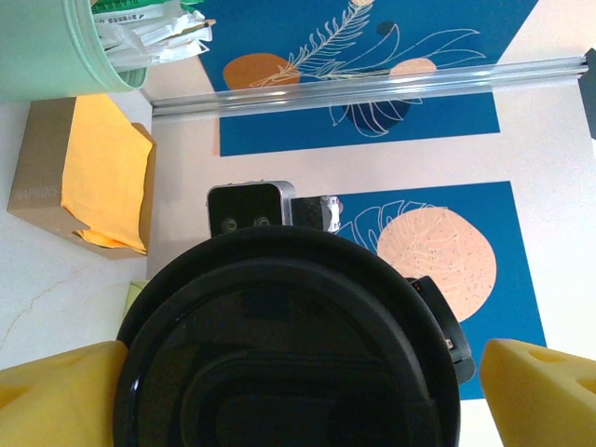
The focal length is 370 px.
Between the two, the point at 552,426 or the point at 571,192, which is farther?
the point at 571,192

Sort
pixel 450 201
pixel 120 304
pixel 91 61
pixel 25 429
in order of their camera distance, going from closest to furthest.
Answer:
pixel 25 429
pixel 91 61
pixel 120 304
pixel 450 201

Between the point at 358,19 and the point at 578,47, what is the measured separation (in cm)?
50.0

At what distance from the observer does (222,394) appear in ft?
0.28

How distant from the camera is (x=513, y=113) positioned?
0.80 m

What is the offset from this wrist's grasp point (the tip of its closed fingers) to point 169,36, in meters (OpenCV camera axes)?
(-0.131, -0.221, 0.269)

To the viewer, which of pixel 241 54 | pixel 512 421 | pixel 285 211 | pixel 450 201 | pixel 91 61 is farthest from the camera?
pixel 450 201

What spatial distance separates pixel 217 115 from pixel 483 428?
823mm

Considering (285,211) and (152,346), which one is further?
(285,211)

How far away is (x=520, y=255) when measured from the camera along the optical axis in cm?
73.6

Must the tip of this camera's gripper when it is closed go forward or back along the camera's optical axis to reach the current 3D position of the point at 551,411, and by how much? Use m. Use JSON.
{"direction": "back", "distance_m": 0.024}

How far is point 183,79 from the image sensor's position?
2.507 ft

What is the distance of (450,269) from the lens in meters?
0.74

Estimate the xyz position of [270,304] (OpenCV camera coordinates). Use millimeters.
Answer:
(-6, 18, 83)

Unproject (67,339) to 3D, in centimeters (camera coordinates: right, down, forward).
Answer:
(-29.0, 14.6, 45.5)

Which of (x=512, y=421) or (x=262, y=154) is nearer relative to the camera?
(x=512, y=421)

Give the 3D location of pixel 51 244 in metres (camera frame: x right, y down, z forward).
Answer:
(-0.301, 0.026, 0.443)

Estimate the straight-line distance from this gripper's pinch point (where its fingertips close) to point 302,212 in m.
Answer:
0.10

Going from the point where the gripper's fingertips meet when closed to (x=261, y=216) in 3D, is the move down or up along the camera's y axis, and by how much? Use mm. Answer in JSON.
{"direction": "up", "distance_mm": 38}

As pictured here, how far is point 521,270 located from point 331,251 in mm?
780

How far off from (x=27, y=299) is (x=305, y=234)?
0.44 metres

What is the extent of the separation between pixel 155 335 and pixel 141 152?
582 mm

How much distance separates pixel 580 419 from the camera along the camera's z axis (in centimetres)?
6.2

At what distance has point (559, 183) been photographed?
76.3 centimetres

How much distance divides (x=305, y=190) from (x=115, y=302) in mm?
421

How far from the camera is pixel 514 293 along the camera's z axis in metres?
0.72

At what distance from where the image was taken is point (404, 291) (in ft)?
0.29
